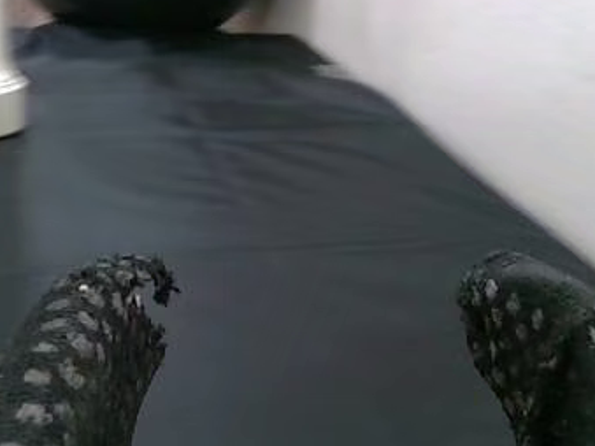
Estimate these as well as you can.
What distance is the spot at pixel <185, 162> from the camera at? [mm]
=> Approximately 566 mm.
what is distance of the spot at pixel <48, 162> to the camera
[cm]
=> Close to 52.9 cm.
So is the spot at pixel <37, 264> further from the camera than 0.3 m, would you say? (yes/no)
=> yes
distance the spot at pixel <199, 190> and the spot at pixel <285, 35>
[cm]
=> The distance is about 53.5 cm.
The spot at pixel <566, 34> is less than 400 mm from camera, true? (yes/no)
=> no
